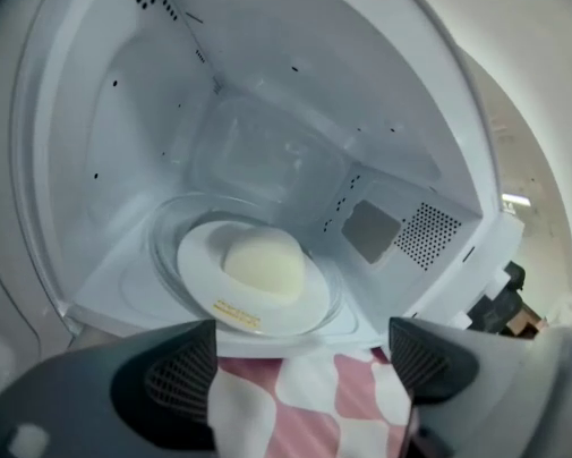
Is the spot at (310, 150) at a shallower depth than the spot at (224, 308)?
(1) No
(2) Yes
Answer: (1) No
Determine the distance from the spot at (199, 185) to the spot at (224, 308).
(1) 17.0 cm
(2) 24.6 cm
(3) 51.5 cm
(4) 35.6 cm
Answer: (2) 24.6 cm
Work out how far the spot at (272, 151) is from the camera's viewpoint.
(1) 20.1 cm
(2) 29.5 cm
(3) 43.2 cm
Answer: (2) 29.5 cm
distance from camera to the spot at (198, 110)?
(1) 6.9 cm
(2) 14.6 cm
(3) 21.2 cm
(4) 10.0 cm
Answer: (3) 21.2 cm
